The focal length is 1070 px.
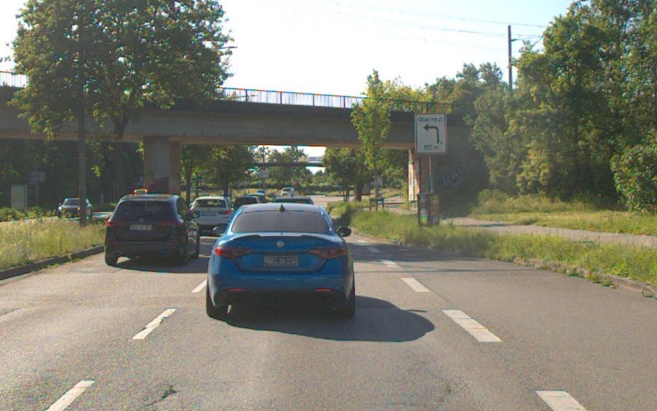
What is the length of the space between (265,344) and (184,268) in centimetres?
1229

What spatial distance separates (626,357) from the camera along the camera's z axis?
10327 millimetres

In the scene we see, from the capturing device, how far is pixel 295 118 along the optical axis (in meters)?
62.2

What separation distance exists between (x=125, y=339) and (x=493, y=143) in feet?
175

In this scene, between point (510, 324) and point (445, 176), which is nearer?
point (510, 324)

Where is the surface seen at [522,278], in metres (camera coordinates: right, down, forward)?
(3.64, 1.30, 19.99)

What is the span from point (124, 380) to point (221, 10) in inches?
1320

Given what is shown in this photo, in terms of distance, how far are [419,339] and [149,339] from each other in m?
2.94

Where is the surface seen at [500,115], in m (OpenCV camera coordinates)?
(10.54, -5.27, 65.58)

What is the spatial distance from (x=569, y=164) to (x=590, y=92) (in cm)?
395

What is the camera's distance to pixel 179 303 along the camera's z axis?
15.6 m

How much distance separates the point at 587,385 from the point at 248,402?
2874 mm

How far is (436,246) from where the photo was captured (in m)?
30.5

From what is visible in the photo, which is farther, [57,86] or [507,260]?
[57,86]

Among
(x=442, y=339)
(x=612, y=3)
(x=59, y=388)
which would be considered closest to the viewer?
(x=59, y=388)

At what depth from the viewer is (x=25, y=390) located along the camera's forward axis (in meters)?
8.57

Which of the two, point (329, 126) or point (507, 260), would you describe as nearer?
point (507, 260)

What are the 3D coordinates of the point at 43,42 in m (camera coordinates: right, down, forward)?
(-10.15, -5.54, 38.09)

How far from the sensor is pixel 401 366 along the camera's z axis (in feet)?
32.7

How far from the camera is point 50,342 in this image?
1143cm

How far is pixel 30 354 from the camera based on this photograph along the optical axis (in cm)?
1051

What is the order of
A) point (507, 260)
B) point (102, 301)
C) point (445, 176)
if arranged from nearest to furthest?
point (102, 301)
point (507, 260)
point (445, 176)

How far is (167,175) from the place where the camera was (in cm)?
5771
